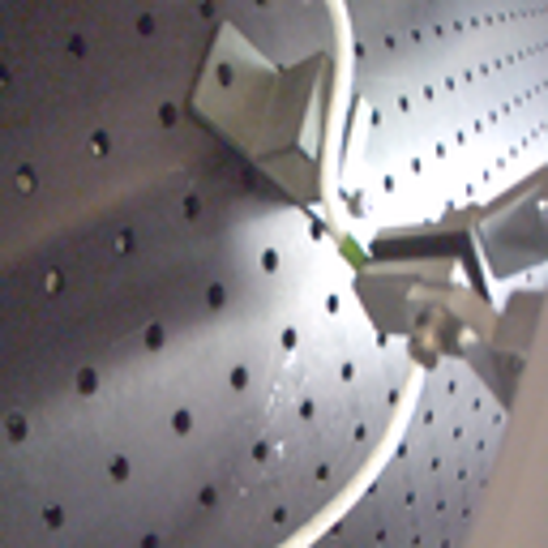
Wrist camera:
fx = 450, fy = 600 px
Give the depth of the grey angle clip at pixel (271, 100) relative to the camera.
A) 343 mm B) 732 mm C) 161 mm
C
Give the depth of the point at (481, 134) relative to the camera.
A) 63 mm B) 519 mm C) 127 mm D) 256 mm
D
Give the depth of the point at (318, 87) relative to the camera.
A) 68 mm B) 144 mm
B
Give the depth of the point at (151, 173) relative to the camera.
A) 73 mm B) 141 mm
B
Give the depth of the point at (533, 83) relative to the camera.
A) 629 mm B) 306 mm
B
